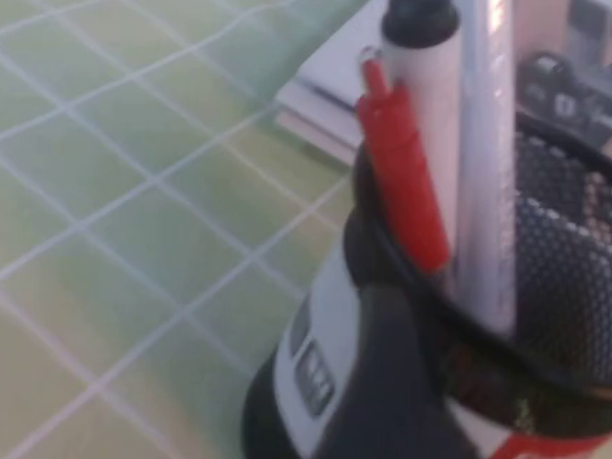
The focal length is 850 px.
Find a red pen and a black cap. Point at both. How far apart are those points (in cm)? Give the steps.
Red pen: pixel (388, 121), depth: about 17.6 cm
Black cap: pixel (422, 14), depth: about 17.2 cm
Difference in the image plane: about 2.2 cm
Depth difference = 17.6 - 17.2 = 0.4 cm
Straight-line distance = sqrt(difference in the image plane^2 + depth difference^2) = sqrt(2.2^2 + 0.4^2) = 2.2 cm
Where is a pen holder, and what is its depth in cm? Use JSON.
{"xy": [608, 343], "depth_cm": 21.5}
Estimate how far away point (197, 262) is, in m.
0.29
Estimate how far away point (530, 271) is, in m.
0.23
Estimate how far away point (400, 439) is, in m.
0.07
